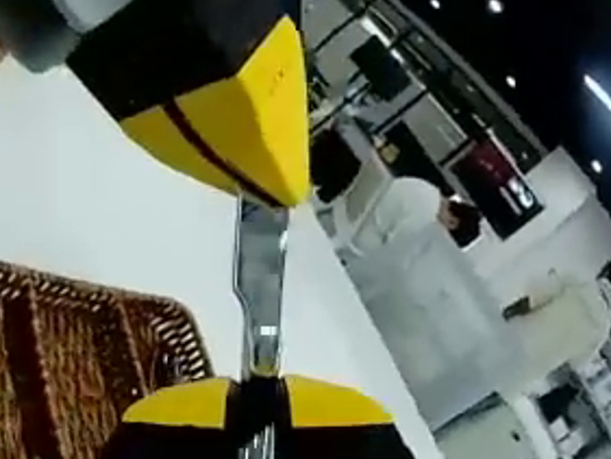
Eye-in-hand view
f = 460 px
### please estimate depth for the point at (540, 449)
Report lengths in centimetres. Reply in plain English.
The point at (540, 449) lies at roughly 214.7 centimetres from the camera.

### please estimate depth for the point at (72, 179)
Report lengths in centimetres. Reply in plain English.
The point at (72, 179) lies at roughly 44.3 centimetres from the camera.

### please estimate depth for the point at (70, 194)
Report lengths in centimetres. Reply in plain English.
The point at (70, 194) lies at roughly 42.8 centimetres from the camera.

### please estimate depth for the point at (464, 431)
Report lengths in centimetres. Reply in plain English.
The point at (464, 431) lies at roughly 223.7 centimetres from the camera.

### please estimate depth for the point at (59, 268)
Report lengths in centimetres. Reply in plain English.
The point at (59, 268) lies at roughly 36.1 centimetres from the camera.

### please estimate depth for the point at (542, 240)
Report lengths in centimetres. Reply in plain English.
The point at (542, 240) lies at roughly 442.5 centimetres from the camera.

